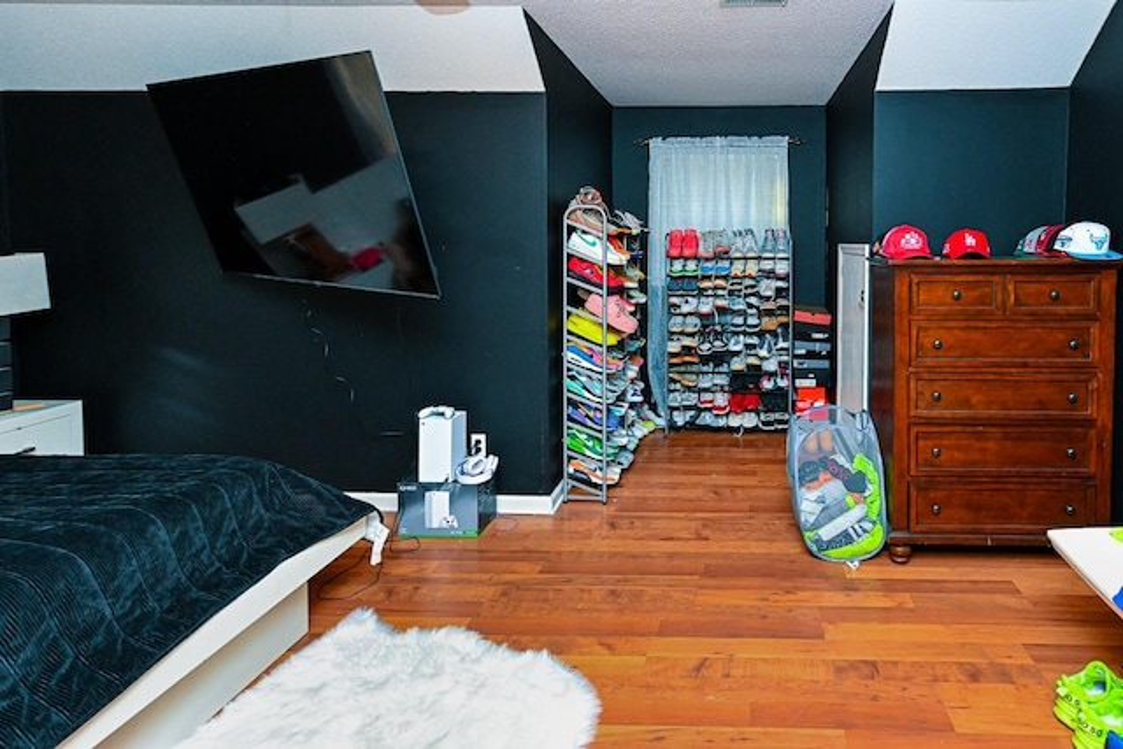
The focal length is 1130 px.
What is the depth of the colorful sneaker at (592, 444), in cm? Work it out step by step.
Edge pixels: (565, 435), (616, 455)
Real span parallel to the image plane ≈ 28.6 cm
Apparent span = sqrt((616 - 565)^2 + (455 - 435)^2) = 55 px
Distance = focal length * real span / apparent span = 1130 * 28.6 / 55 = 587.6 cm
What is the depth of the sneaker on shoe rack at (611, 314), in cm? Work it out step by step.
Edge pixels: (589, 294), (637, 329)
Real span parallel to the image plane ≈ 30.1 cm
Apparent span = sqrt((637 - 589)^2 + (329 - 294)^2) = 59 px
Distance = focal length * real span / apparent span = 1130 * 30.1 / 59 = 576.5 cm
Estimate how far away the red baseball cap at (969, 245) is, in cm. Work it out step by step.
Edge pixels: (942, 246), (990, 245)
Real span parallel to the image plane ≈ 19.2 cm
Apparent span = sqrt((990 - 942)^2 + (246 - 245)^2) = 48 px
Distance = focal length * real span / apparent span = 1130 * 19.2 / 48 = 452.0 cm
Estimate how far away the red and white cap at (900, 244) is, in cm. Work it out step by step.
Edge pixels: (875, 244), (928, 241)
Real span parallel to the image plane ≈ 22.1 cm
Apparent span = sqrt((928 - 875)^2 + (244 - 241)^2) = 53 px
Distance = focal length * real span / apparent span = 1130 * 22.1 / 53 = 471.2 cm
